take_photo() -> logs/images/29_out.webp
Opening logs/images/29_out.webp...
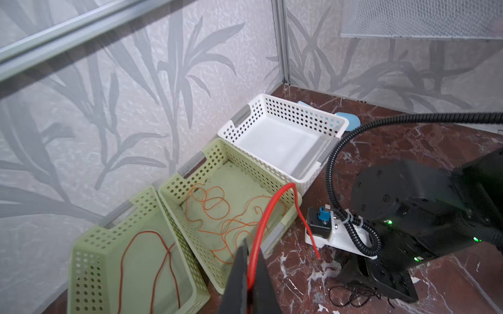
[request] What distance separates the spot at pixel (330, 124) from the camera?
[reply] Its depth is about 46.9cm.
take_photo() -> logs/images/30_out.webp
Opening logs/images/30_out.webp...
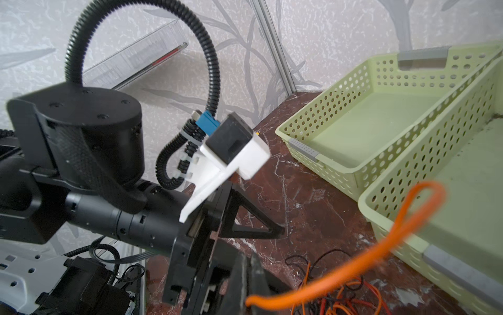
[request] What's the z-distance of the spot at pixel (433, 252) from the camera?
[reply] Estimated at 14.0cm.
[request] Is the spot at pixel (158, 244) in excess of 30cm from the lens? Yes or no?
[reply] no
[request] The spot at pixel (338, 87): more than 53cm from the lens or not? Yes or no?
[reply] no
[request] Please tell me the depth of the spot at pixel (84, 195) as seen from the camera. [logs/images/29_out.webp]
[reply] About 42.7cm from the camera.
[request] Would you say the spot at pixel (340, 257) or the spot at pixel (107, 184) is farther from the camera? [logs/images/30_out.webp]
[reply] The spot at pixel (340, 257) is deeper.
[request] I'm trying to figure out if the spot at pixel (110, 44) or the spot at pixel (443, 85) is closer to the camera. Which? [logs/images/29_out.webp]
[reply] The spot at pixel (110, 44) is the nearer one.
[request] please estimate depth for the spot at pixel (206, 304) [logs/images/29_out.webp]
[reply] 34.3cm.
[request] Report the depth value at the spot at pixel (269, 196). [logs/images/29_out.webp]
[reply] It's roughly 44.7cm from the lens.
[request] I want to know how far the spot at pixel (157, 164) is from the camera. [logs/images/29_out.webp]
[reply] 53.3cm from the camera.
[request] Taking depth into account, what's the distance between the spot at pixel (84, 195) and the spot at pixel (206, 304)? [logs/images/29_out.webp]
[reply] It comes to 37.3cm.
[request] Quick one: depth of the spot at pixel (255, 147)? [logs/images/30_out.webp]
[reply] It's 12.6cm away.
